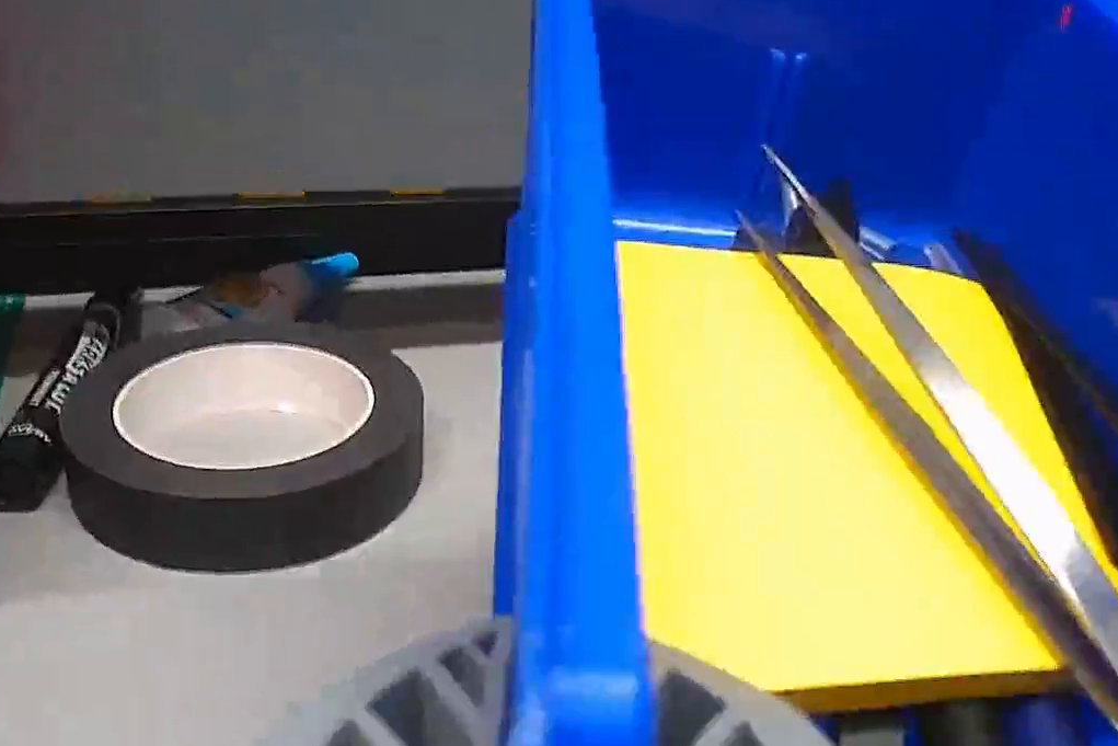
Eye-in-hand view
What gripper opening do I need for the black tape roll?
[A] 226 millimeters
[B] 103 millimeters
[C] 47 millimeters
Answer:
B
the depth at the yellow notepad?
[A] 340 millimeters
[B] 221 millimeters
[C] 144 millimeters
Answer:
C
